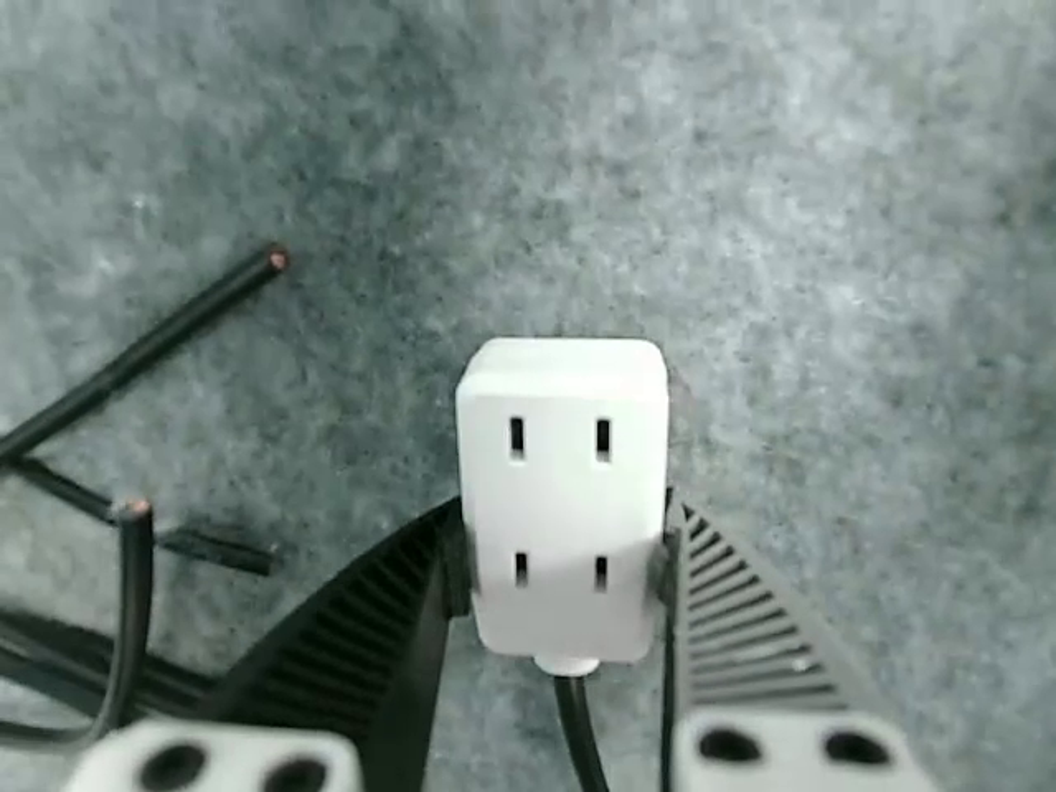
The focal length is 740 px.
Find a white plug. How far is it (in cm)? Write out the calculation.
Pixel: (563, 416)
Endpoints: (462, 507), (662, 507)
Size in the image = 662 - 462 = 200 px
Actual size ≈ 2.9 cm
Distance = focal length * actual size / size in the image = 740 * 2.9 / 200 = 10.7 cm
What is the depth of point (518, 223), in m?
0.100
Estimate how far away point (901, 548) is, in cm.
11.5
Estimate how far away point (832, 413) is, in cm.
10.7
